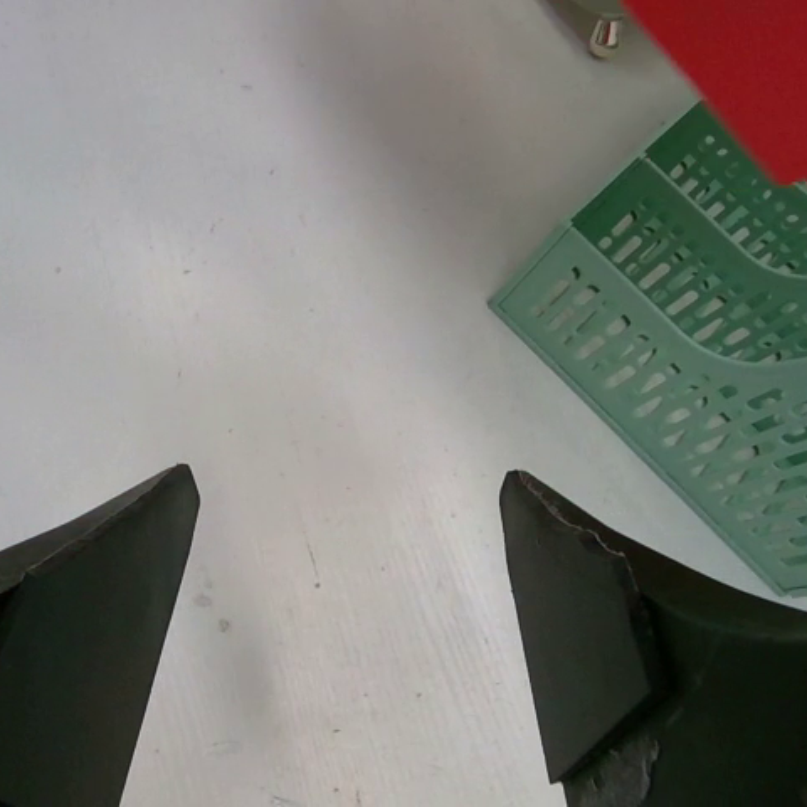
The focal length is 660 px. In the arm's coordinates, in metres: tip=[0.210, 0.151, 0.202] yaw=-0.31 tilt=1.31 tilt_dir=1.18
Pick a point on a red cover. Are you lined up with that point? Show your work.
Red cover: pixel (806, 79)
Where the gripper would land if lowered vertically: (247, 595)
Gap right in the picture ≈ 0.130 m
Gap up in the picture ≈ 0.129 m
Picture right, in the arm's axes = (cos(yaw), sin(yaw)) = (cos(-0.31), sin(-0.31)) = (0.952, -0.305)
Picture up, in the arm's axes = (-sin(yaw), cos(yaw)) = (0.305, 0.952)
Move = gap right × picture right + gap up × picture up = 0.130 × (0.952, -0.305) + 0.129 × (0.305, 0.952) = (0.163, 0.083) m
New position = tip + move = (0.210, 0.151) + (0.163, 0.083) = (0.373, 0.234) m
Distance to move = √(0.163² + 0.083²) = 0.183 m
Lined up (within 0.02 m)? 0.183 ≥ 0.02, so no
